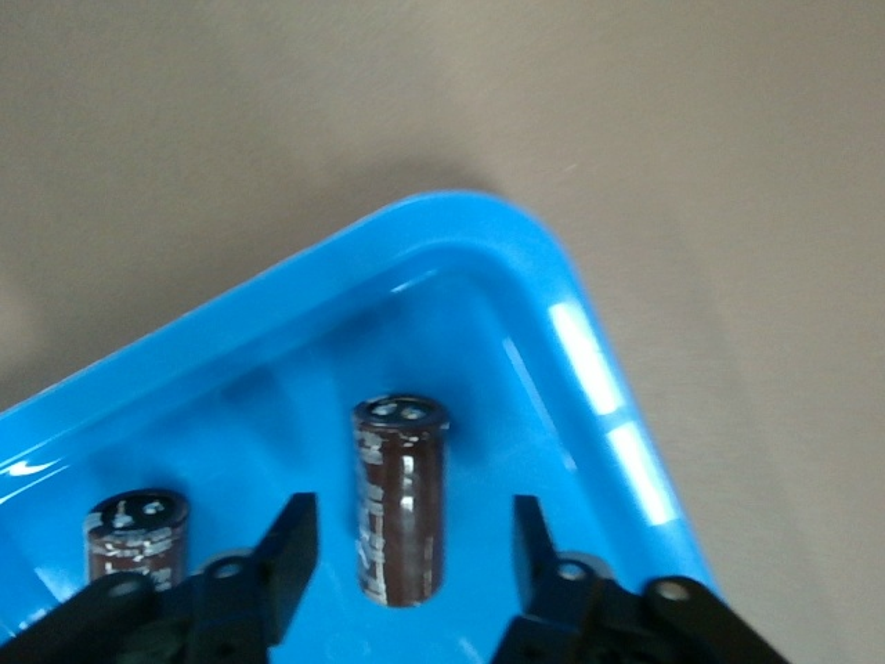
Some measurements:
What's the minimum gripper opening that fits around the dark brown electrolytic capacitor in cm? No need to be exact.
3 cm

How long is the dark brown electrolytic capacitor in reality in cm? No need to be exact.
7 cm

how far is the tray @ x=486, y=230 from the dark brown electrolytic capacitor @ x=401, y=498 in real life
[cm] No need to be exact.
8 cm

